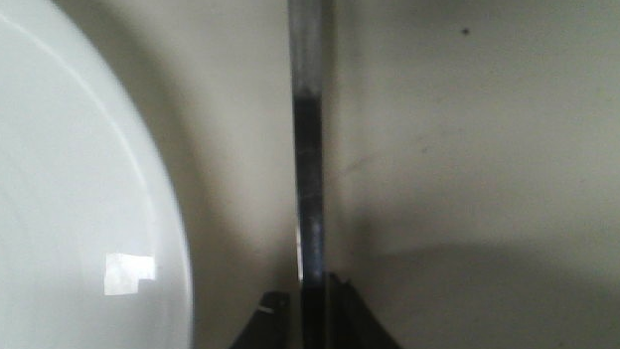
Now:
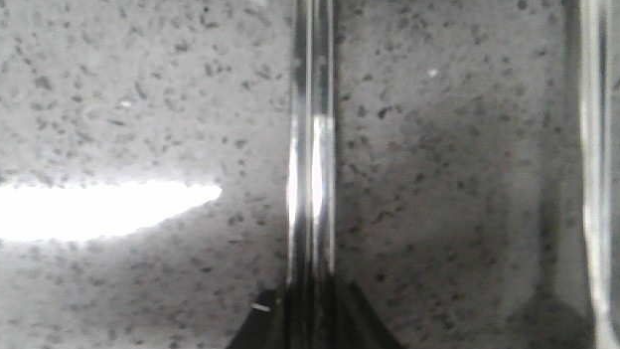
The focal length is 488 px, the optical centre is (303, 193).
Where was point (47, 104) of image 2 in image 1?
out of view
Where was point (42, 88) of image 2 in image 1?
out of view
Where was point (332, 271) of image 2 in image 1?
moved
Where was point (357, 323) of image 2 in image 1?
on the gripper
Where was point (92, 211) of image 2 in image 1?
out of view
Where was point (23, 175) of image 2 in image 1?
out of view
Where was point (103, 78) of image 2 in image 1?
out of view
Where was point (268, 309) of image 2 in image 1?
on the gripper
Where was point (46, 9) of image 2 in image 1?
out of view
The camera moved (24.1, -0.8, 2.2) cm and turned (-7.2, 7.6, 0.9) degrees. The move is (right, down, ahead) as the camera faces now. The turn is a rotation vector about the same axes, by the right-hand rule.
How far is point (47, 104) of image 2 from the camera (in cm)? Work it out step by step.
In image 1: out of view, so can't triangulate
Depth by eye ≈ 11.1 cm
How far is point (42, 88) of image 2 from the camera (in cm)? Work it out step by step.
In image 1: out of view, so can't triangulate
Depth by eye ≈ 11.0 cm
